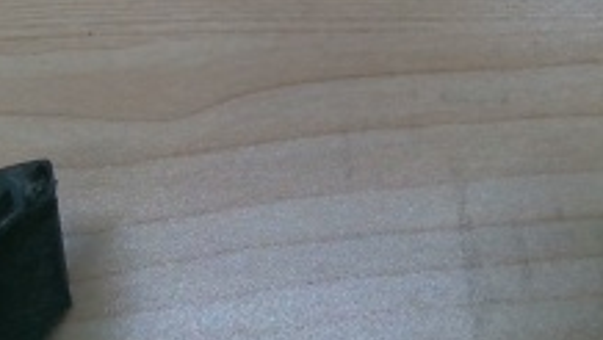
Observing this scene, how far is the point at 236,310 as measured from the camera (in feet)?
0.36

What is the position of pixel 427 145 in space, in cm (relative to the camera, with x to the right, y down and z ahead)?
(2.6, -0.5, 12.6)

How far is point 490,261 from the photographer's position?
0.11 metres

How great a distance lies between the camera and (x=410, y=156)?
0.411 ft

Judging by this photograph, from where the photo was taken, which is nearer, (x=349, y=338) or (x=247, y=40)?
(x=349, y=338)

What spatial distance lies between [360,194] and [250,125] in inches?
1.11

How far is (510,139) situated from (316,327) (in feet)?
0.18

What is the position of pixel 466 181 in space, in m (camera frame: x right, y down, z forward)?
(0.033, 0.002, 0.123)

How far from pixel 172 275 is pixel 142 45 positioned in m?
0.06

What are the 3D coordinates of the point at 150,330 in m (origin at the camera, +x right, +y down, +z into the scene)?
(-0.027, 0.029, 0.108)

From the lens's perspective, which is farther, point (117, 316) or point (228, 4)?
point (228, 4)

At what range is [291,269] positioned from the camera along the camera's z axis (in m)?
0.11

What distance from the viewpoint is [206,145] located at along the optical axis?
0.13m

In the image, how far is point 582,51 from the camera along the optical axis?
13.7cm

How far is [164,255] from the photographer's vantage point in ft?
0.38

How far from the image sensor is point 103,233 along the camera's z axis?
109 mm

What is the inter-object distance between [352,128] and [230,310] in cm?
4.5

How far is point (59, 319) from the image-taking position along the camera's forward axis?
0.301ft

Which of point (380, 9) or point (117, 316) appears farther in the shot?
point (380, 9)

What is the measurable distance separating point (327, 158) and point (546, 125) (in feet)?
0.15
